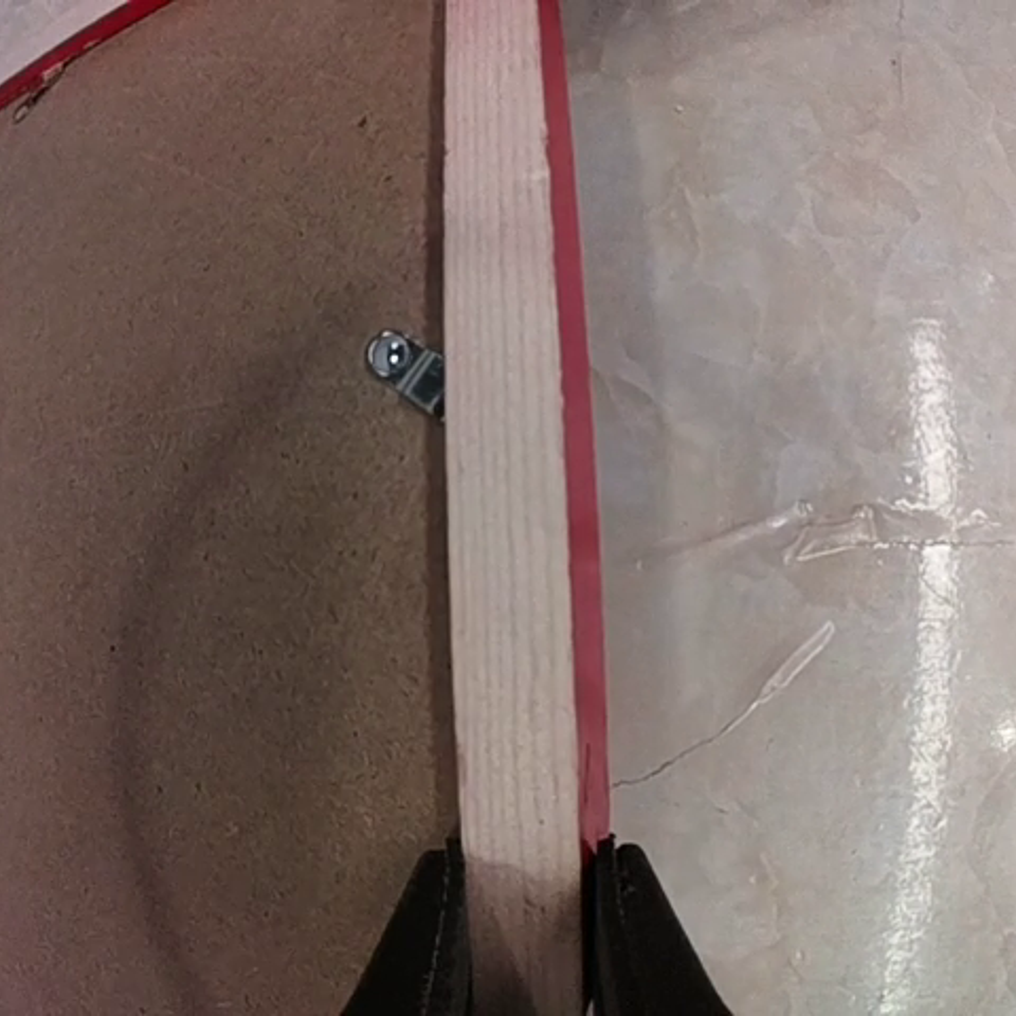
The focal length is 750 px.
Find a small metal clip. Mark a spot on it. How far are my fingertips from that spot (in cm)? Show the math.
Where the fingertips would meet: pixel (527, 879), depth: about 9.4 cm
Small metal clip: pixel (405, 365), depth: about 16.4 cm
Ahead = object depth - fingertip depth = 16.4 - 9.4 = 7.0 cm
Right of the fingertips: about -2.7 cm
Down from the fingertips: about -8.3 cm
Total distance = sqrt(ahead^2 + right^2 + down^2) = sqrt(7.0^2 + (-2.7)^2 + (-8.3)^2) = 11.2 cm
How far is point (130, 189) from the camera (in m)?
0.198
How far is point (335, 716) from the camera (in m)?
0.158
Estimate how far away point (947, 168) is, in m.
0.162
